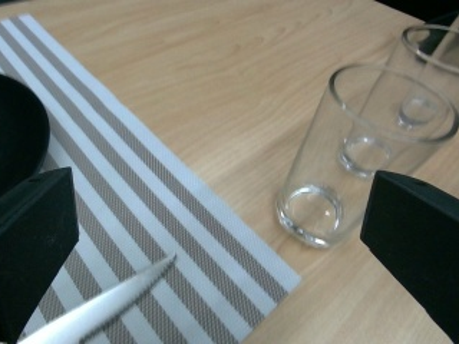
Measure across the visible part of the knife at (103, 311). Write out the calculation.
Physical span ≈ 1.5 cm
Edges: (96, 297), (109, 320)
Apparent span = √((109 - 96)² + (320 - 297)²) = 26 px
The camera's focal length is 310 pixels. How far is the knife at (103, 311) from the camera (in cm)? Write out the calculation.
Depth = focal length × physical span / apparent span = 310 × 1.5 / 26 = 17.9 cm
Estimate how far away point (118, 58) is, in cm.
35.7
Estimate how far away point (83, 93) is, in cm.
31.0
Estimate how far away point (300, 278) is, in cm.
20.6
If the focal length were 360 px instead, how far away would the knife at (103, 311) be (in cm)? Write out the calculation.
Depth = focal length × physical span / apparent span = 360 × 1.5 / 26 = 20.8 cm
